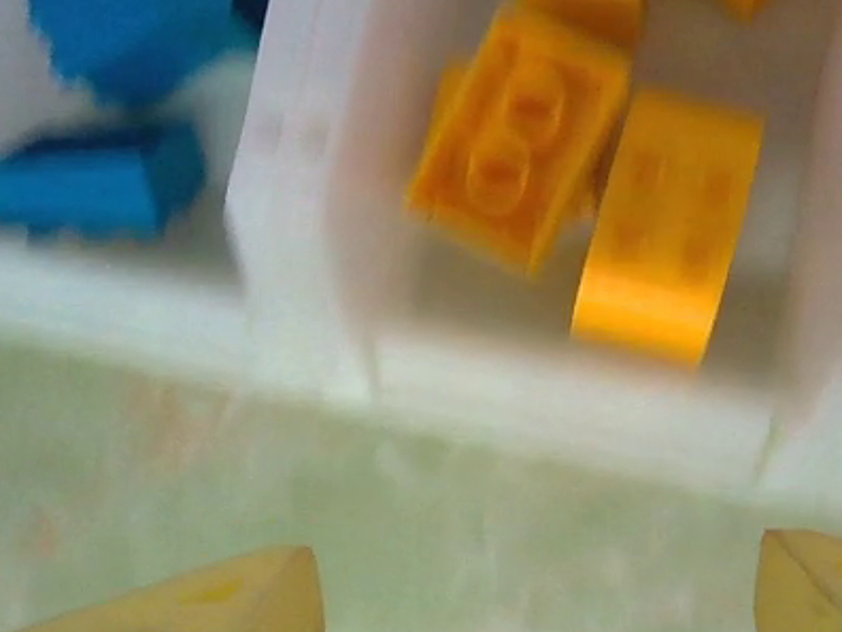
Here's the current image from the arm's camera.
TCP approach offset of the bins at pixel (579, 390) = 0.084 meters
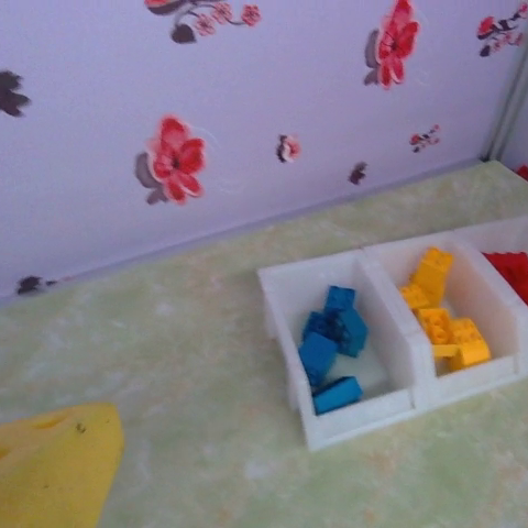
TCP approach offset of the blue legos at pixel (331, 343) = 0.283 meters
